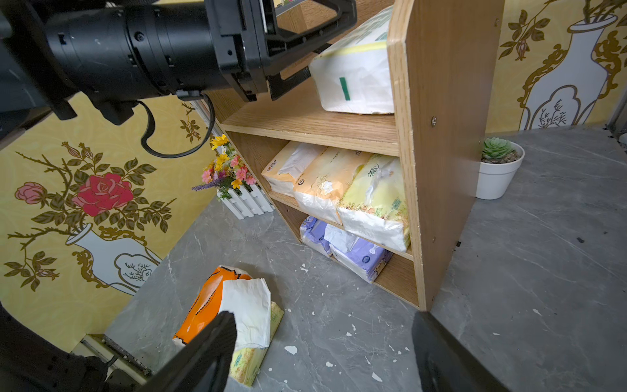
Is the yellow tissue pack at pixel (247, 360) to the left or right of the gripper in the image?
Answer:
Left
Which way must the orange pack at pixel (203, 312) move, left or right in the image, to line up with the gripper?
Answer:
Right
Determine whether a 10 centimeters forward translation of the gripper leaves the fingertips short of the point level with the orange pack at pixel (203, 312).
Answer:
Yes
